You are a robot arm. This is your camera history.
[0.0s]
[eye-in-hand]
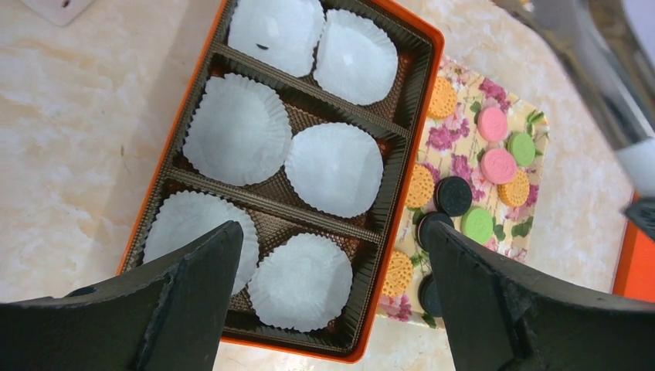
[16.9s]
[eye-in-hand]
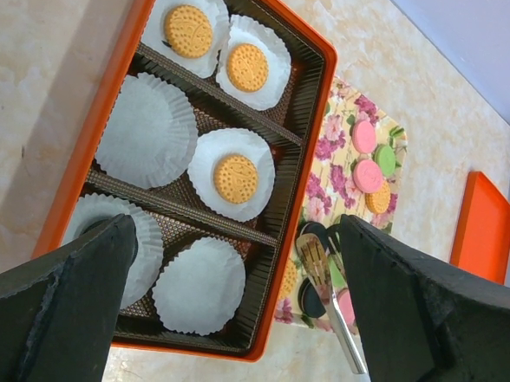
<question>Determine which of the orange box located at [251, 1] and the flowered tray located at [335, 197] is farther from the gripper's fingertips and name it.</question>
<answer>the flowered tray</answer>
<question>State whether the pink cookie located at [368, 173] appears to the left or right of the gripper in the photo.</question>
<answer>right</answer>
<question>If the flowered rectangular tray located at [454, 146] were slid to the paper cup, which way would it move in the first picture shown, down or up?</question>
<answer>down</answer>
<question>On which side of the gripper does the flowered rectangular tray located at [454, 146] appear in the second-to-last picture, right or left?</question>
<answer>right</answer>
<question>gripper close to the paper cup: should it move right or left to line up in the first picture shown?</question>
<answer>left</answer>
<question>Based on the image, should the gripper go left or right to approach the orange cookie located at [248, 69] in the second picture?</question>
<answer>right</answer>
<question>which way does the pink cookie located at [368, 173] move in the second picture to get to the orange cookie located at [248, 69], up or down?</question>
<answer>up</answer>
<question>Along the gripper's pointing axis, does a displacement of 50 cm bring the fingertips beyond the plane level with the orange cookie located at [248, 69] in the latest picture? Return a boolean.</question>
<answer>true</answer>
